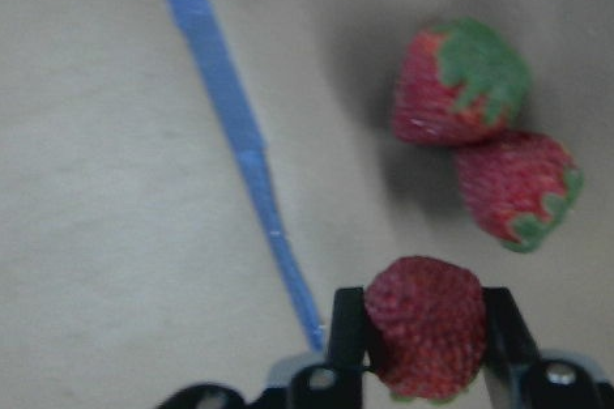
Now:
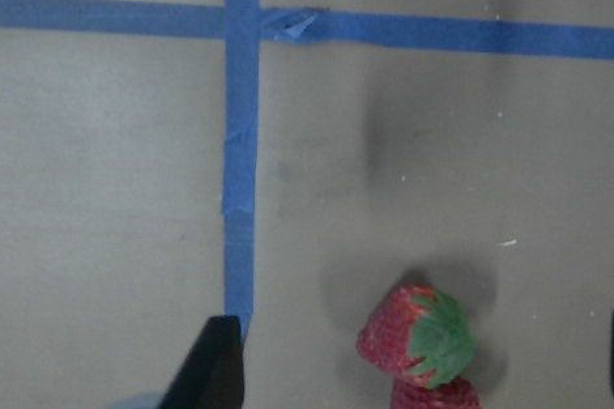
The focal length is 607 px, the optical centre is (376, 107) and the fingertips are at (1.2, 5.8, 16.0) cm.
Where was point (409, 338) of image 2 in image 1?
[438, 65]
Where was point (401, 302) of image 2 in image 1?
[420, 41]
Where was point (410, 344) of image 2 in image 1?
[442, 72]
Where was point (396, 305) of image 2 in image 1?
[415, 47]
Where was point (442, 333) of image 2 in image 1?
[475, 45]
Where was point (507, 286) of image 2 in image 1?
[542, 5]
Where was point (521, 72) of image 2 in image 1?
out of view
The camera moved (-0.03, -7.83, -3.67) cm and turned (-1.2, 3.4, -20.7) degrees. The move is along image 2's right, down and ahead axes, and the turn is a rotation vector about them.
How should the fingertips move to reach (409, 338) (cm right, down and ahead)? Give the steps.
In image 1: (438, 65)
Lens distortion: small
With the camera's turn undone = (438, 65) rotated by (1.2, -3.4, 20.7) degrees = (416, 71)
Disparity in y = 71 − 338 = -267 px
Pixels from centre = 71 − 107 = -36 px
Depth = (focal length × move down − pixels from centre × move ahead) ÷ disparity = (607 × (-7.83) − (-36) × (-3.67)) ÷ (-267) = (-4752.81 − 132.12) ÷ (-267) = -4884.93 ÷ (-267) = 18.3 cm
Right of the camera = (x − centre x) × depth ÷ focal length = (409 − 376) × 18.3 ÷ 607 = 1.0 cm
Down from the camera = (y − centre y) × depth ÷ focal length = (338 − 107) × 18.3 ÷ 607 = 7.0 cm
From the fingertips = (right, down, depth) − fingertips = (1.0, 7.0, 18.3) − (1.2, 5.8, 16.0) = (-0.2, 1.2, 2.3) cm
If I closed now, would that point be between the fingertips? no
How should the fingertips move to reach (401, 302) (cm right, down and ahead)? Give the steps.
In image 1: (420, 41)
Lens distortion: small
With the camera's turn undone = (420, 41) rotated by (1.2, -3.4, 20.7) degrees = (407, 42)
Disparity in y = 42 − 302 = -260 px
Pixels from centre = 42 − 107 = -65 px
Depth = (focal length × move down − pixels from centre × move ahead) ÷ disparity = (607 × (-7.83) − (-65) × (-3.67)) ÷ (-260) = (-4752.81 − 238.55) ÷ (-260) = -4991.36 ÷ (-260) = 19.2 cm
Right of the camera = (x − centre x) × depth ÷ focal length = (401 − 376) × 19.2 ÷ 607 = 0.8 cm
Down from the camera = (y − centre y) × depth ÷ focal length = (302 − 107) × 19.2 ÷ 607 = 6.2 cm
From the fingertips = (right, down, depth) − fingertips = (0.8, 6.2, 19.2) − (1.2, 5.8, 16.0) = (-0.4, 0.4, 3.2) cm
If I closed now, would that point be between the fingertips? no
